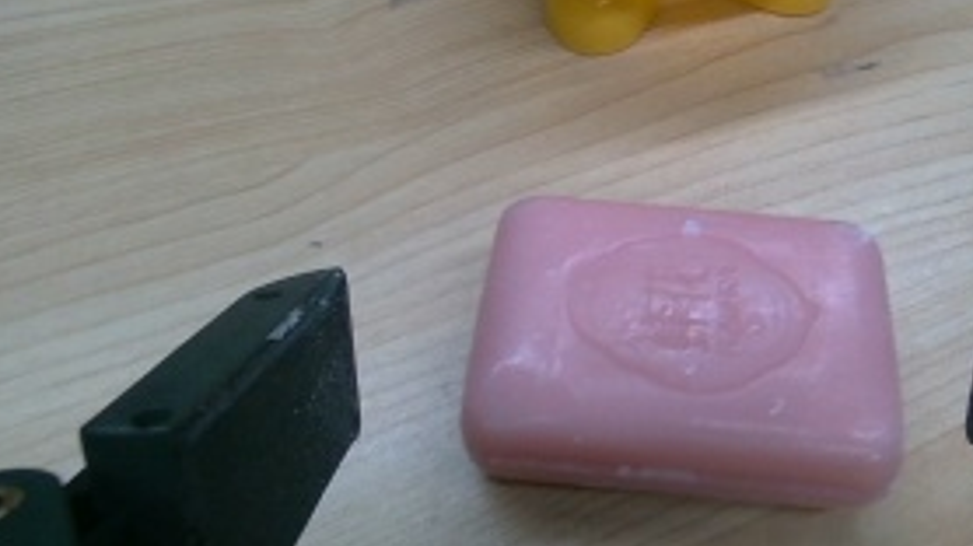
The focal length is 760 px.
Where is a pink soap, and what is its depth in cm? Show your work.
Position in the image: (684, 351)
Edge pixels: (476, 332), (894, 369)
Apparent span = sqrt((894 - 476)**2 + (369 - 332)**2) = 420 px
Actual span ~ 7.4 cm
Depth = focal length * actual span / apparent span = 760 * 7.4 / 420 = 13.4 cm
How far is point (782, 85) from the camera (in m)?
0.208
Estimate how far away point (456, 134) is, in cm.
19.5
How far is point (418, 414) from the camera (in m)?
0.155
